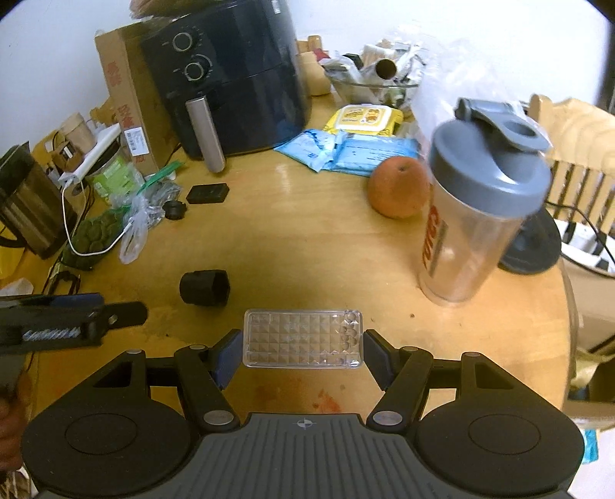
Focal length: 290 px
The spot at pixel (343, 94) — depth?
A. 18.4 inches B. 34.5 inches C. 64.6 inches
A. 18.4 inches
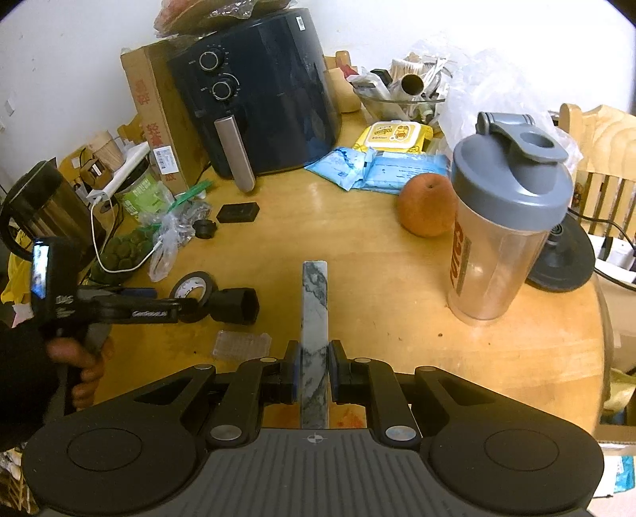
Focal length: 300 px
The spot at pixel (361, 173) — depth?
A. 8.7 inches B. 17.2 inches C. 4.5 inches
B. 17.2 inches
